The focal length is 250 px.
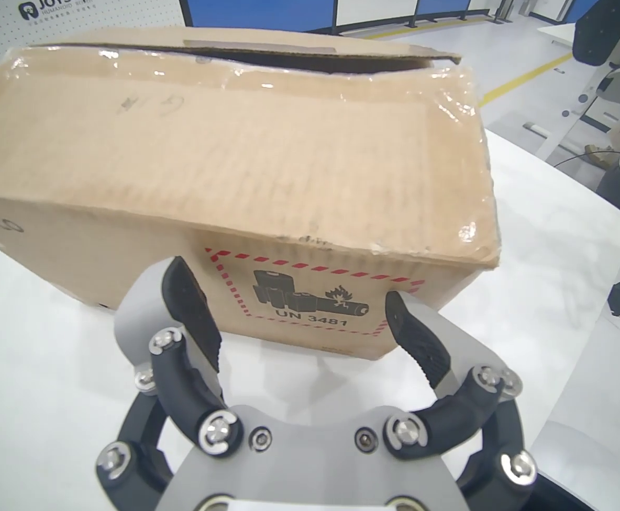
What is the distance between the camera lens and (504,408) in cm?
7.0

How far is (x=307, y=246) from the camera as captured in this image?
99 millimetres

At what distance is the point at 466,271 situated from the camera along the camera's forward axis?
98 mm

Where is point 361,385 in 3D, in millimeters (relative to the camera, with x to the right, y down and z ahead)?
(43, 111, 207)

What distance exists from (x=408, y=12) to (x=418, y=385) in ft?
14.517

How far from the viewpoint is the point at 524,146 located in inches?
61.87

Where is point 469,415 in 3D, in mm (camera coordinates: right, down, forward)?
(43, 43, 63)

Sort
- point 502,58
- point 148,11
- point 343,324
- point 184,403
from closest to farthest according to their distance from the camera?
1. point 184,403
2. point 343,324
3. point 148,11
4. point 502,58

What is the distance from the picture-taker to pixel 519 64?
8.571 feet

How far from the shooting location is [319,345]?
0.213m

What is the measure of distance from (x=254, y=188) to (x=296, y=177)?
1.8cm

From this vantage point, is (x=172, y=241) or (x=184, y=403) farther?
(x=172, y=241)

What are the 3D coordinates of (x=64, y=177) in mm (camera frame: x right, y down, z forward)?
(-107, -34, 105)

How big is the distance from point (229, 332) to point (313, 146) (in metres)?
0.184

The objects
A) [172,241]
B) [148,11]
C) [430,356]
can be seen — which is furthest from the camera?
[148,11]

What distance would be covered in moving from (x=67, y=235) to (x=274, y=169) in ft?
0.384

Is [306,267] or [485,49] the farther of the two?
[485,49]

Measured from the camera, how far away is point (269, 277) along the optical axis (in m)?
0.127

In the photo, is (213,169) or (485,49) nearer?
(213,169)

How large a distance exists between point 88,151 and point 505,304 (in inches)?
14.09

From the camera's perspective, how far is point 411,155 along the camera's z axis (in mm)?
104

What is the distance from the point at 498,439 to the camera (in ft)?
0.211

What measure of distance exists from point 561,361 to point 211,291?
32.7 cm
